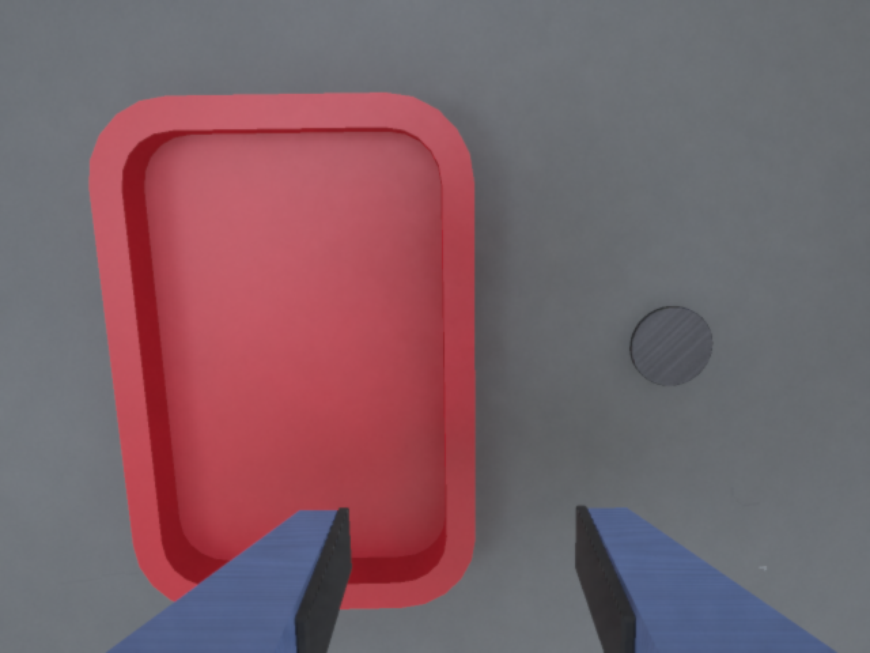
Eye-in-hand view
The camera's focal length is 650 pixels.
Please report the up or down distance, in the wrist camera image, between the gripper's pointing line and the tray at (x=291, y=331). [cm] Roughly is fine. Use a full sentence.
In the eye-in-hand camera, the up/down gap between the gripper's aim and the tray is 3 centimeters up.

State whether the tray appears left or right of the gripper. Use a full sentence.
To line up with the tray, the gripper must shift left.

Move the jaws to point at the coin: how far each way (cm)? Roughly is fine. Use a full sentence.
Centering the claw on the coin means moving it 5 centimeters to the right and 3 centimeters up.

What's the left-right and up-down distance between where the gripper is pointing and the spot at (x=476, y=328) (cm)? Roughly is fine. Use a full sentence.
The horizontal and vertical correction to target the spot at (x=476, y=328) is 0 centimeters to the right and 3 centimeters up.

